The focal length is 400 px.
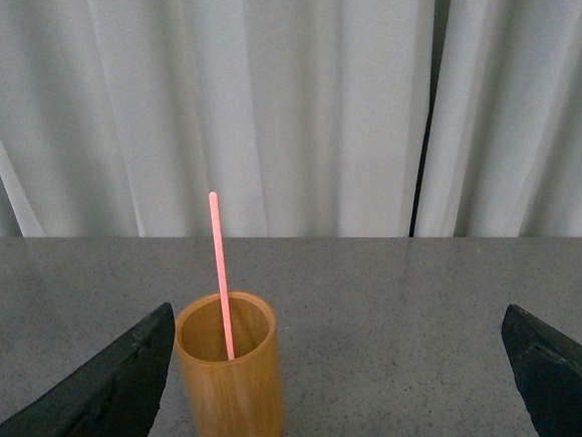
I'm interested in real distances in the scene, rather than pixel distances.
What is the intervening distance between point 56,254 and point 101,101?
0.248 metres

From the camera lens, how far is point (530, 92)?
0.539 meters

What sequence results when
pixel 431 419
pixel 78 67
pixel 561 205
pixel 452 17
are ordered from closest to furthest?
1. pixel 431 419
2. pixel 452 17
3. pixel 78 67
4. pixel 561 205

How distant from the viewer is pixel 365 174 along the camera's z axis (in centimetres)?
60.3

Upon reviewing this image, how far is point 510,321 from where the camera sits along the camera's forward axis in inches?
3.70

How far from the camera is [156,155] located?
60.1 centimetres

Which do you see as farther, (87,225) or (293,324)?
(87,225)

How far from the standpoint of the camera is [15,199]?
0.640 m

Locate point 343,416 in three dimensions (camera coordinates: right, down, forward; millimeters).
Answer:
(50, 187, 372)

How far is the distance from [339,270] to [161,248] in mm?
283

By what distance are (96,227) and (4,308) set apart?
0.213 metres

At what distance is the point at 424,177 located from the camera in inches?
24.22

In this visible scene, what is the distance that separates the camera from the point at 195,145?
62.4 centimetres

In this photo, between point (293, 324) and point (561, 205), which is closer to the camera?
point (293, 324)

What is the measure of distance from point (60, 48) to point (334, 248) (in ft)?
1.598

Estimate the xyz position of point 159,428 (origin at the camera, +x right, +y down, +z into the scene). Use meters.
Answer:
(-0.122, 0.194, 0.365)

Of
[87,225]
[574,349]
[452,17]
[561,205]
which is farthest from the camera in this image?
[87,225]

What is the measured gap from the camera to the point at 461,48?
513 mm

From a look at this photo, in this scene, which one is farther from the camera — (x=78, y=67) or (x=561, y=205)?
(x=561, y=205)

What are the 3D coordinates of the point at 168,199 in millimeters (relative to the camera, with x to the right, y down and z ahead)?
(-195, -30, 640)

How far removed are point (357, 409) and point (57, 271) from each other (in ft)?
1.544

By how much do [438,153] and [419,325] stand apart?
0.848 feet

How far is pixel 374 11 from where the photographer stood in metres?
0.496
